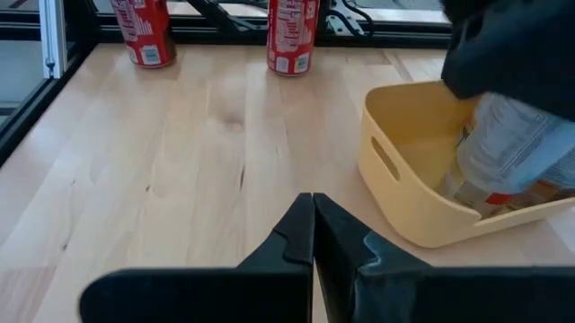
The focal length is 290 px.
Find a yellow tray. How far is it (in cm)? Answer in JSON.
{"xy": [416, 117], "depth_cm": 32.3}
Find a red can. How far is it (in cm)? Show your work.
Position in the image: (142, 16)
Edges: (123, 36), (169, 26)
Size in the image = √((169 − 123)² + (36 − 26)²) = 47 px
Actual size ≈ 5.9 cm
Depth = focal length × actual size ÷ size in the image = 290 × 5.9 ÷ 47 = 36.4 cm
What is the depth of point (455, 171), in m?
0.265
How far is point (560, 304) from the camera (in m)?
0.036
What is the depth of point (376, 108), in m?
0.303
